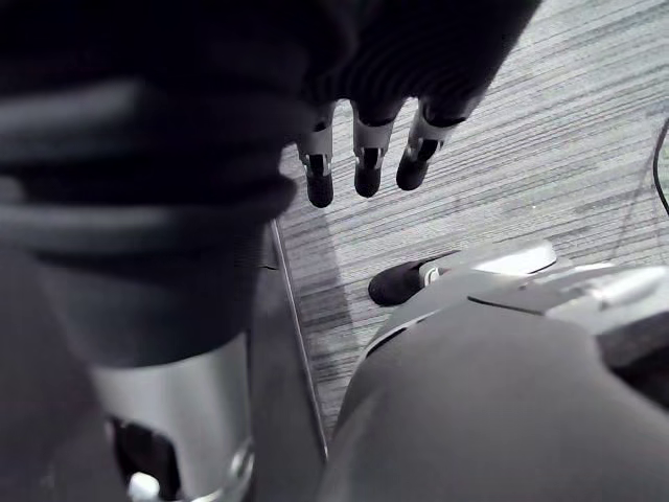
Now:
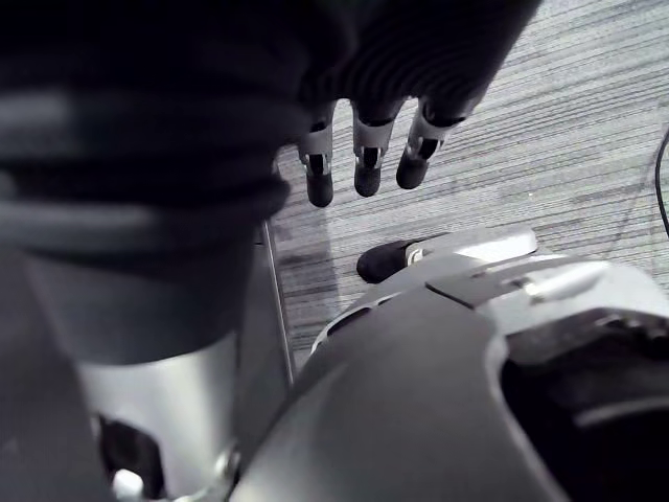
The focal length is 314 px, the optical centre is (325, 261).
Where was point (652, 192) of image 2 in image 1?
[653, 196]
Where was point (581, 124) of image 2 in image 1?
[575, 138]
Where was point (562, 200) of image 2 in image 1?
[566, 210]
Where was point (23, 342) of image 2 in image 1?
[60, 368]
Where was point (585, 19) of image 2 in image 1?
[566, 43]
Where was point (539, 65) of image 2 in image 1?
[527, 88]
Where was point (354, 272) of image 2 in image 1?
[367, 297]
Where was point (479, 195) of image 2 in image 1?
[483, 211]
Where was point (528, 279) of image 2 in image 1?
moved
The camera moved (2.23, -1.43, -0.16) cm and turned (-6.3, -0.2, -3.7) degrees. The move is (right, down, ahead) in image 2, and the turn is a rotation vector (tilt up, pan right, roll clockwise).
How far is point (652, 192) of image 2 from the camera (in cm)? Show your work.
In image 1: (653, 196)
Lens distortion: small
Corrected for the turn = (653, 196) rotated by (6.3, 0.2, 3.7) degrees = (669, 181)
Disparity in x = 669 − 652 = 17 px
Pixels from centre = 669 − 325 = 344 px
Depth = (focal length × move right − pixels from centre × move ahead) ÷ disparity = (314 × 2.23 − 344 × (-0.16)) ÷ 17 = (700.22 − (-55.04)) ÷ 17 = 755.26 ÷ 17 = 44.4 cm
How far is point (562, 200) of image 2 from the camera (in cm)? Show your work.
In image 1: (566, 210)
Lens distortion: small
Corrected for the turn = (566, 210) rotated by (6.3, 0.2, 3.7) degrees = (577, 190)
Disparity in x = 577 − 562 = 15 px
Pixels from centre = 577 − 325 = 252 px
Depth = (focal length × move right − pixels from centre × move ahead) ÷ disparity = (314 × 2.23 − 252 × (-0.16)) ÷ 15 = (700.22 − (-40.32)) ÷ 15 = 740.54 ÷ 15 = 49.4 cm
